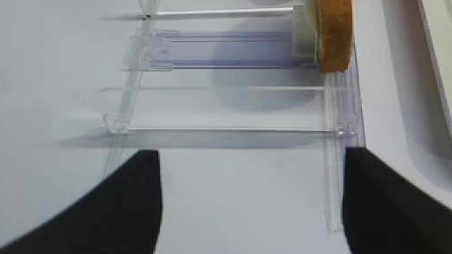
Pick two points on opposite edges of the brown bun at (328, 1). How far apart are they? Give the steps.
Actual size ≈ 2.0 cm
Edge pixels: (316, 2), (350, 0)
Size in the image = √((350 − 316)² + (2 − 0)²) = 34 px
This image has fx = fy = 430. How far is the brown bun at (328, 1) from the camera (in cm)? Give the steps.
Depth = focal length × actual size ÷ size in the image = 430 × 2.0 ÷ 34 = 25.3 cm
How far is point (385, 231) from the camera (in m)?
0.090
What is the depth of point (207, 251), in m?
0.268
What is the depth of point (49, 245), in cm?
7.1
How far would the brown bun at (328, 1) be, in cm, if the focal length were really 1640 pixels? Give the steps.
Depth = focal length × actual size ÷ size in the image = 1640 × 2.0 ÷ 34 = 96.5 cm
